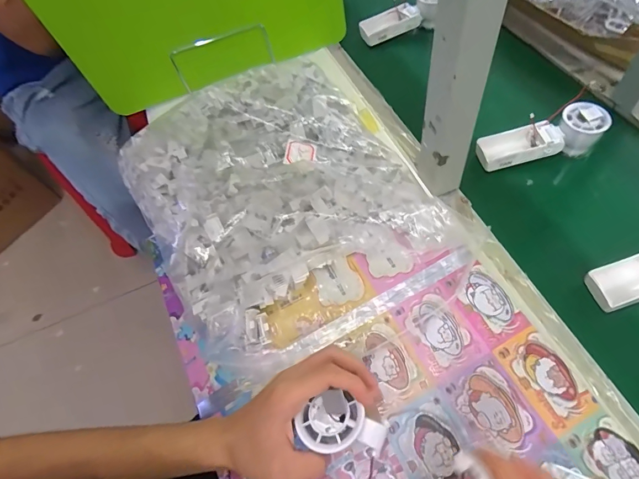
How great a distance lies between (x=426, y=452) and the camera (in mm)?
330

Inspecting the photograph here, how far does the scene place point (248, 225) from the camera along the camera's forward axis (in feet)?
1.418

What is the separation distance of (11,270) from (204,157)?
1.382 metres

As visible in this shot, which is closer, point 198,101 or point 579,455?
point 579,455

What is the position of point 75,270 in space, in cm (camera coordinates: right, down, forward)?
(-85.4, 10.8, 143.8)

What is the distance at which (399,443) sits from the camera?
339 millimetres

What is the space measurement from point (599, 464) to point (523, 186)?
1.257ft

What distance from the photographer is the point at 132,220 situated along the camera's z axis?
3.126ft

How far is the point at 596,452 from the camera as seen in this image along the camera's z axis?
0.304m

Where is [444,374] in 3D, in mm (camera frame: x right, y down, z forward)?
(125, 134, 359)

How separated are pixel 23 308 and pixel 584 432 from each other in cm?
164.6

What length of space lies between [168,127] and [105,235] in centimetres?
113.1

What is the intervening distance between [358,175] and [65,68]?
0.832 meters

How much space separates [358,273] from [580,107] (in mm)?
370

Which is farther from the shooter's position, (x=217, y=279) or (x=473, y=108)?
(x=217, y=279)

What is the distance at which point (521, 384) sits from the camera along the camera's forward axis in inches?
13.47

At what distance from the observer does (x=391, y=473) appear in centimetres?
32.8

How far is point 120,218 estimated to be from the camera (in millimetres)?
958

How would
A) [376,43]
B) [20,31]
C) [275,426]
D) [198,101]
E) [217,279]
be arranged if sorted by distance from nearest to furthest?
[275,426], [217,279], [198,101], [376,43], [20,31]

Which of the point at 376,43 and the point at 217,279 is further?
the point at 376,43

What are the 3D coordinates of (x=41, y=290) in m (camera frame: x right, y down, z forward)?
(-0.954, 0.177, 1.421)

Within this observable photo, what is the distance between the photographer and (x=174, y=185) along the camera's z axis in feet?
1.521

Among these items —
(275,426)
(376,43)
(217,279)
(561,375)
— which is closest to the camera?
(275,426)
